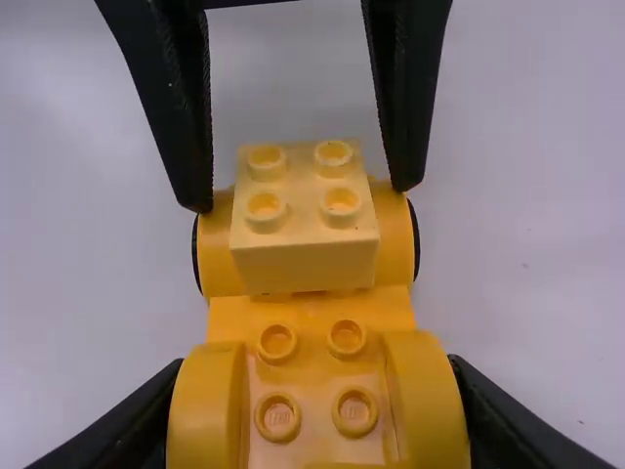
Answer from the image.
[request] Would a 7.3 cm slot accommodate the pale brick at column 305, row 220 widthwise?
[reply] Yes.
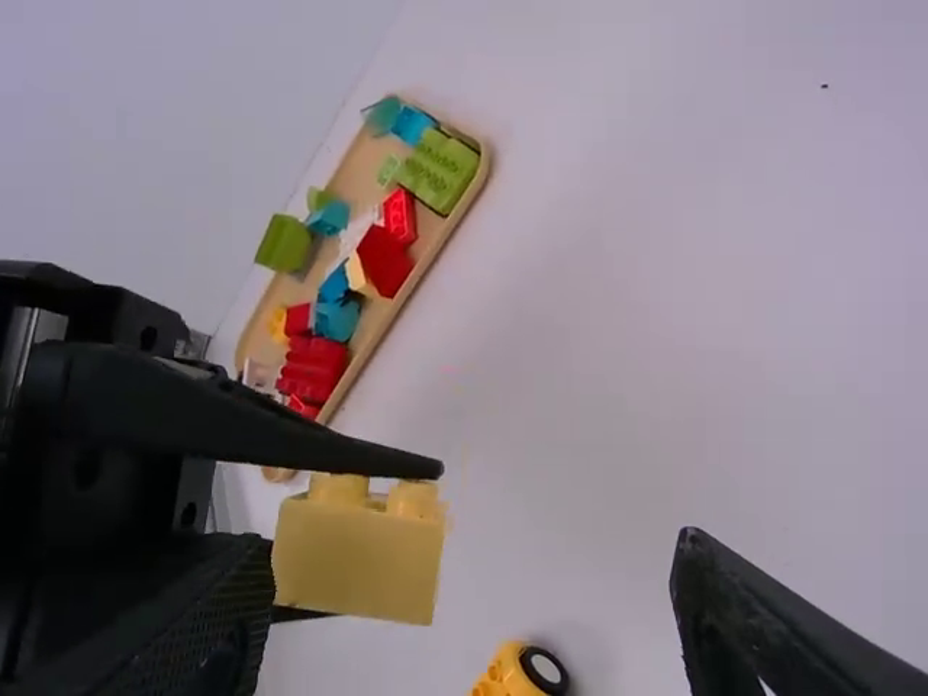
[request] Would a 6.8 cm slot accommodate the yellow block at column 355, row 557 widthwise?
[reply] Yes.
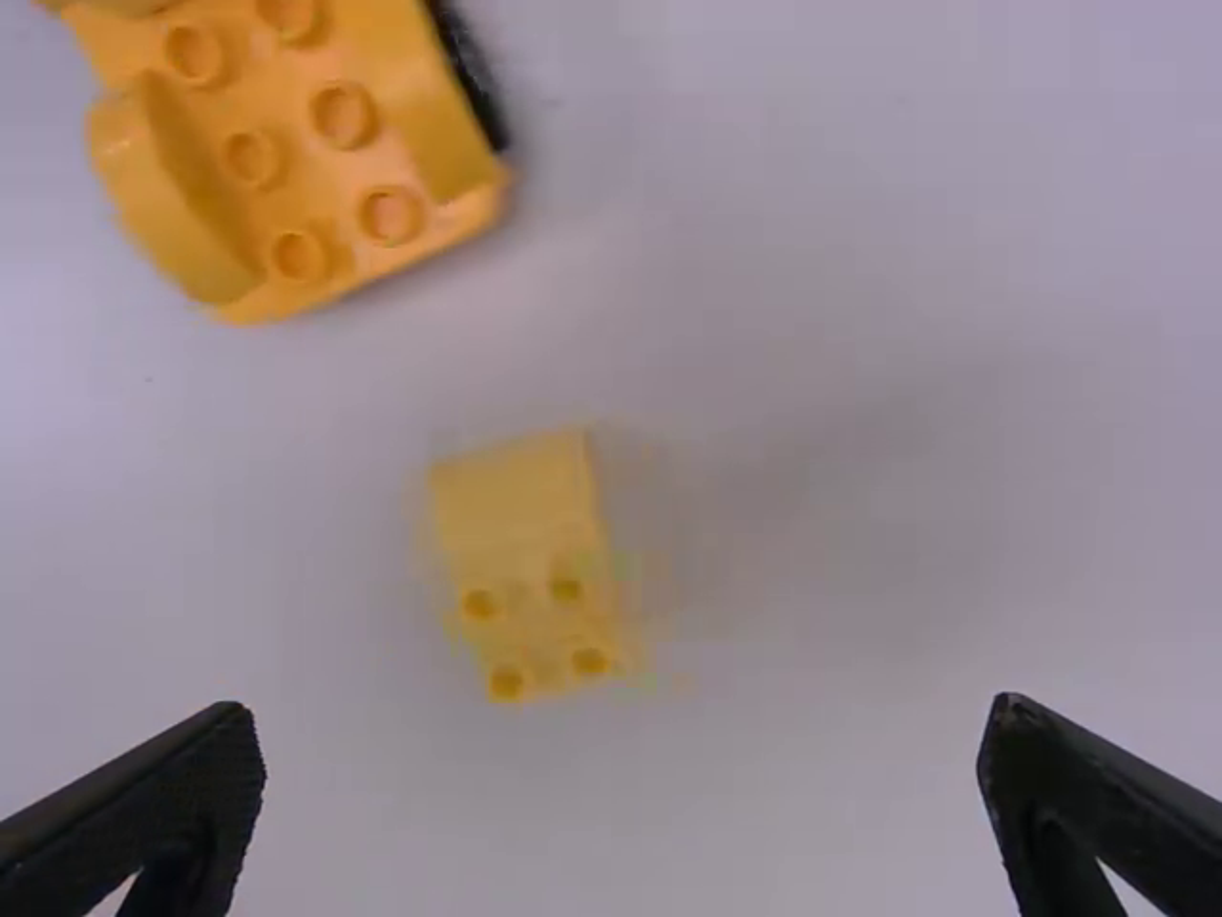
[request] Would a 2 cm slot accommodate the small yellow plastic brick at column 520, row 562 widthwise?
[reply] No.
